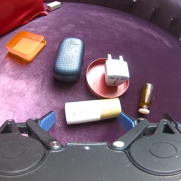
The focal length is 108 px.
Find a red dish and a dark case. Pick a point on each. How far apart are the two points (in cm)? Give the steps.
Red dish: pixel (96, 85), depth ≈ 17.8 cm
Dark case: pixel (68, 59), depth ≈ 16.4 cm
Offset in the image plane ≈ 6.0 cm
Depth offset = 17.8 - 16.4 = 1.4 cm
Straight-line distance = √(offset in the image plane² + depth offset²) = √(6.0² + 1.4²) = 6.2 cm
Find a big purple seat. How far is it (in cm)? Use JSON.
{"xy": [137, 40], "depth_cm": 24.2}
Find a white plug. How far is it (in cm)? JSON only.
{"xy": [116, 71], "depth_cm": 15.1}
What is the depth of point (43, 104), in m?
0.161
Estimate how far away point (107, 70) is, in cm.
15.4
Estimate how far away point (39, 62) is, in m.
0.189
